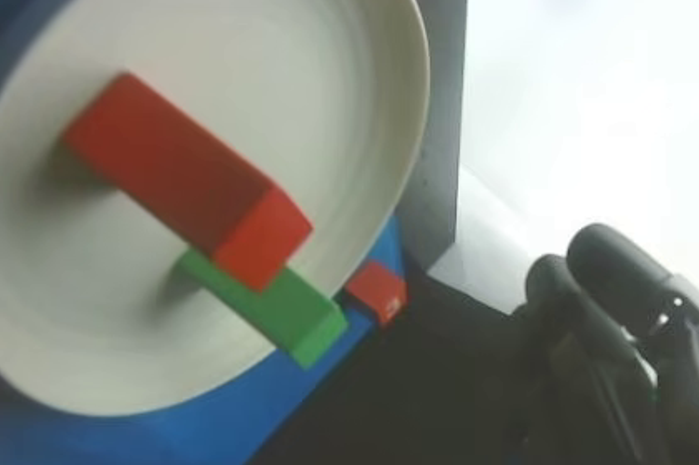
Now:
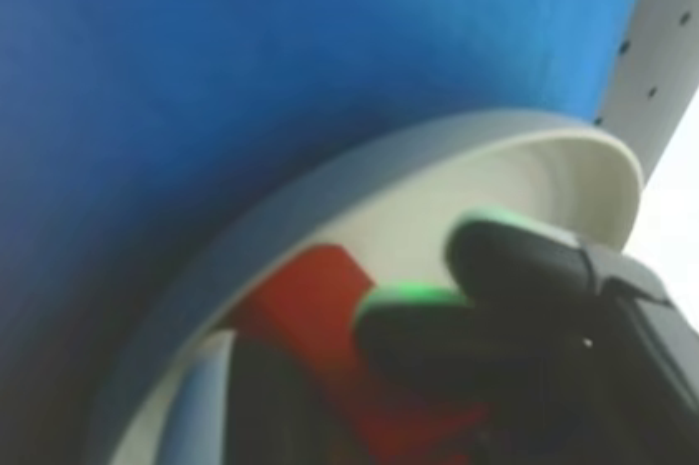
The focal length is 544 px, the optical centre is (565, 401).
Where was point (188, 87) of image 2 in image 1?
out of view
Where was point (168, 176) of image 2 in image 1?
out of view
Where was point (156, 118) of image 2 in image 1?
out of view
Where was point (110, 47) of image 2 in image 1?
out of view
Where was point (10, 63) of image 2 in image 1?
out of view
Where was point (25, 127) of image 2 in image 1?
out of view
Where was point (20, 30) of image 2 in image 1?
out of view
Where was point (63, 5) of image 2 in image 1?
out of view
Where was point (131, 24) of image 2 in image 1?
out of view
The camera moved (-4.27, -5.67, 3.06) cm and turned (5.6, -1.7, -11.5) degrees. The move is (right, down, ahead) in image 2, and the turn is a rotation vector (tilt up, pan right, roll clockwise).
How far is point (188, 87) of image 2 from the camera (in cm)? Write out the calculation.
Match in image 1: out of view, so can't triangulate
Estimated depth ~ 7.8 cm
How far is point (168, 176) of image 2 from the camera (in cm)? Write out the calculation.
Match in image 1: out of view, so can't triangulate
Estimated depth ~ 8.8 cm
